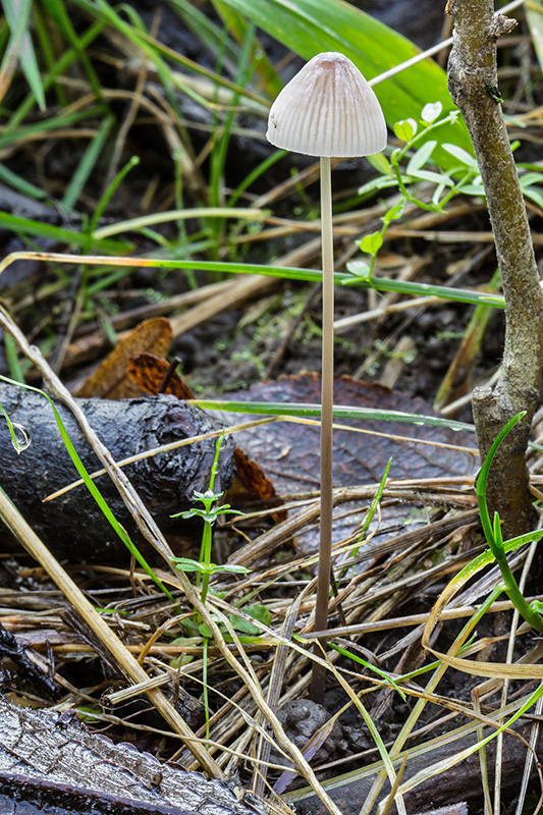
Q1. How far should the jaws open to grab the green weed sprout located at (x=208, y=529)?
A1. 1.1 cm

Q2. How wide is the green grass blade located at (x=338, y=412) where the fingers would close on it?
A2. 0.2 cm

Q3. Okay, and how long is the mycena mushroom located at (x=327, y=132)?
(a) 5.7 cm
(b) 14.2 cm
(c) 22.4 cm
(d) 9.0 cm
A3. d

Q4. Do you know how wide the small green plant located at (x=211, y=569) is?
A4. 1.1 cm

